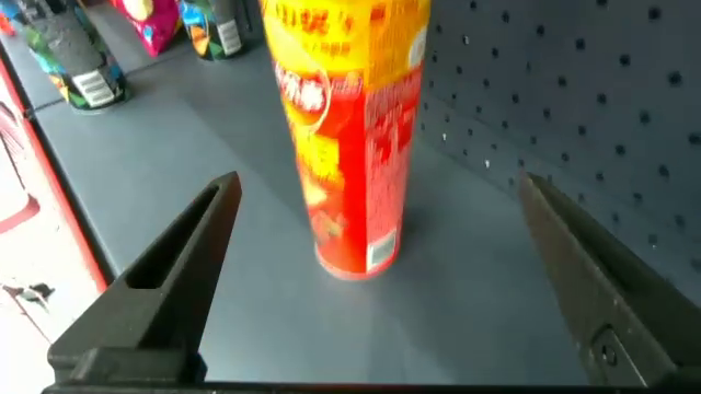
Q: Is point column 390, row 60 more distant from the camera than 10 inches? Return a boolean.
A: false
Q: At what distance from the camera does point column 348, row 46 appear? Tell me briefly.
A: Maybe 5 inches.
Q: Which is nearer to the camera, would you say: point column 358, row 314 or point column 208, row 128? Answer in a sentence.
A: Point column 358, row 314 is nearer.
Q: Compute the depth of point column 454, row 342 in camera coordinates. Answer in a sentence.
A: It's about 9 inches away.
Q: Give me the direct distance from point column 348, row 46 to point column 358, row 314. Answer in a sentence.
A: My estimate is 7 inches.
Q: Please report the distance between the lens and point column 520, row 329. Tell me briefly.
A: Roughly 10 inches.
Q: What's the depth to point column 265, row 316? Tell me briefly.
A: 10 inches, roughly.
